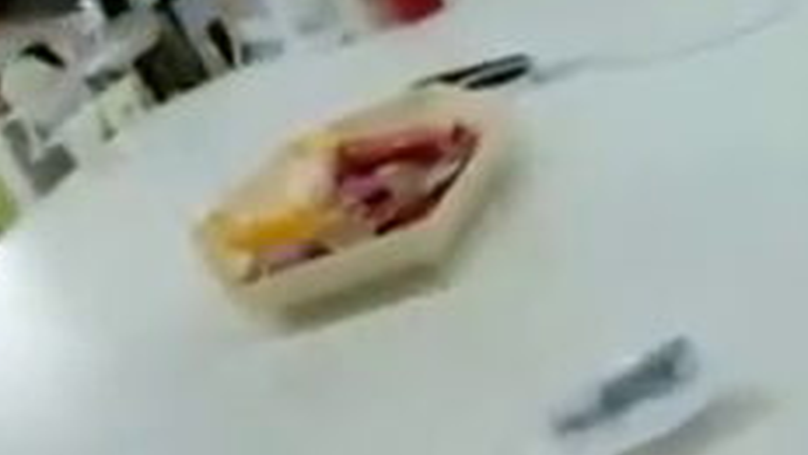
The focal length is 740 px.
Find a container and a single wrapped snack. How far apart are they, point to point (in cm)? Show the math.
Container: pixel (369, 260), depth ≈ 35.7 cm
Single wrapped snack: pixel (620, 404), depth ≈ 21.5 cm
Difference across the image ≈ 8.0 cm
Depth difference = 35.7 - 21.5 = 14.2 cm
Distance = √(difference across the image² + depth difference²) = √(8.0² + 14.2²) = 16.3 cm
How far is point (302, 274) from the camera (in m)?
0.365
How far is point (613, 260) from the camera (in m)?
0.303
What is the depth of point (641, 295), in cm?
27.4
